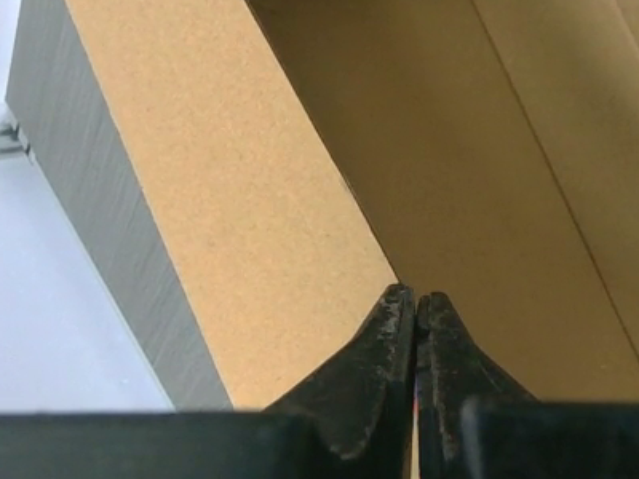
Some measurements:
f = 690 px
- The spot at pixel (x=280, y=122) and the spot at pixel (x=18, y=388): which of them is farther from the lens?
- My answer is the spot at pixel (x=18, y=388).
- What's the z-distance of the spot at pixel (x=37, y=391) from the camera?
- Its depth is about 704 millimetres.
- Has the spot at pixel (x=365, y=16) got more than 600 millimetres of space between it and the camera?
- no
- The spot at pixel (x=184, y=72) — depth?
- 171 millimetres, roughly.
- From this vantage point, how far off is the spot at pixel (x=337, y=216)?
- Maybe 152 millimetres.
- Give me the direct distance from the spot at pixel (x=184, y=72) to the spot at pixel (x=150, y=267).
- 460 millimetres or so.
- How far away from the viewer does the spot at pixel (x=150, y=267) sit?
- Maybe 613 millimetres.
